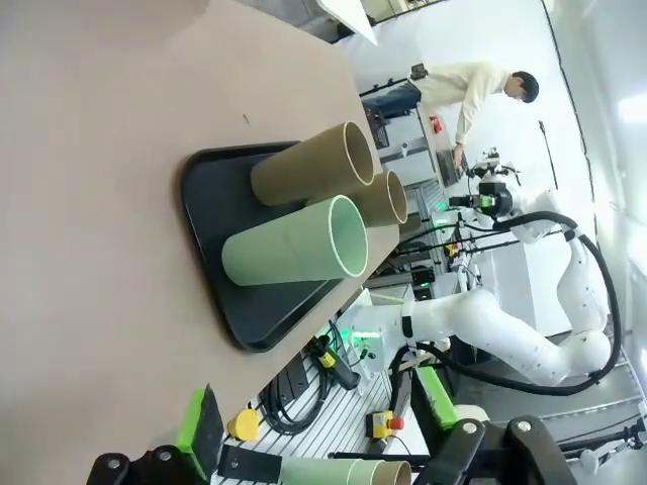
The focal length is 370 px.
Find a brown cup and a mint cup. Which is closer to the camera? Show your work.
Brown cup: at (327, 166), depth ≈ 43.5 cm
Mint cup: at (317, 243), depth ≈ 35.0 cm
Depths: 35.0 < 43.5
Answer: mint cup
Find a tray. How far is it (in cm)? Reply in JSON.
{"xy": [220, 204], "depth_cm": 44.7}
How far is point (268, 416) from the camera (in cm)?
64.0
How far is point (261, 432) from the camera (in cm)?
62.2
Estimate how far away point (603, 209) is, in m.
3.09
